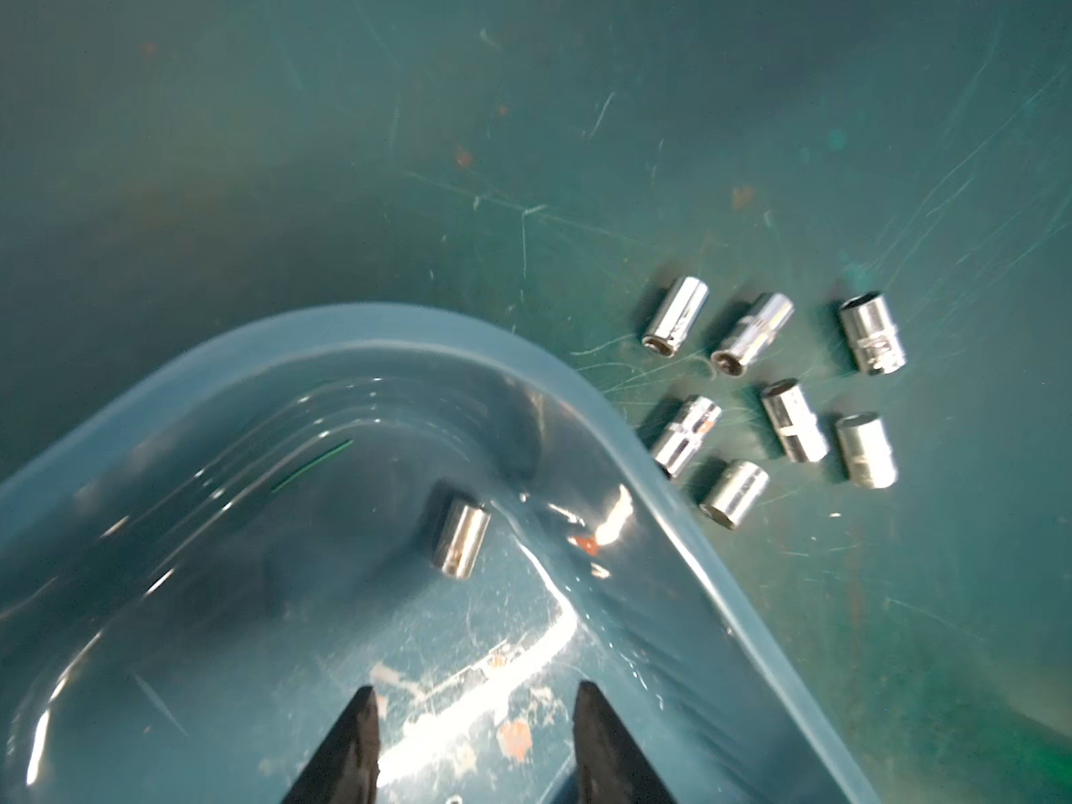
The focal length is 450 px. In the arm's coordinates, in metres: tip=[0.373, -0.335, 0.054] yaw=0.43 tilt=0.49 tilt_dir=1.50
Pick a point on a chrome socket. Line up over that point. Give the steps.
Chrome socket: pixel (459, 537)
Where the gripper would land: (450, 598)
Gap right in the picture ≈ 0.003 m
Gap up in the picture ≈ 0.018 m
Picture right, in the arm's axes = (cos(yaw), sin(yaw)) = (cos(0.43), sin(0.43)) = (0.909, 0.417)
Picture up, in the arm's axes = (-sin(yaw), cos(yaw)) = (-0.417, 0.909)
Move = gap right · picture right + gap up · picture up = 0.003 · (0.909, 0.417) + 0.018 · (-0.417, 0.909) = (-0.005, 0.018) m
Goal = tip + move = (0.373, -0.335) + (-0.005, 0.018) = (0.368, -0.317) m
Length of the move = √((-0.005)² + 0.018²) = 0.019 m
Lined up before the move (within 0.02 m)? 0.019 < 0.02, so yes
